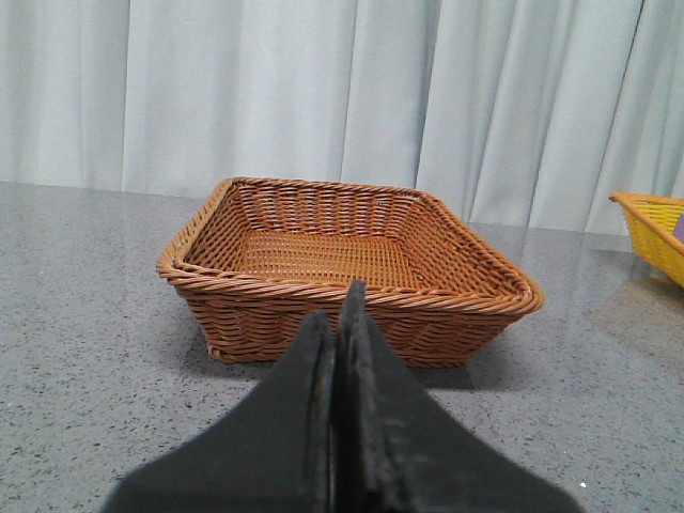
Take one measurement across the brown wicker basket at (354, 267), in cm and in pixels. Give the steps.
Actual size ≈ 24.2 cm
Edges: (157, 268), (528, 276)
Size in pixels = √((528 - 157)² + (276 - 268)²) = 371 px
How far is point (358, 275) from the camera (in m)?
0.491
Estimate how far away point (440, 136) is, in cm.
77.4
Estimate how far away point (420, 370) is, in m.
0.352
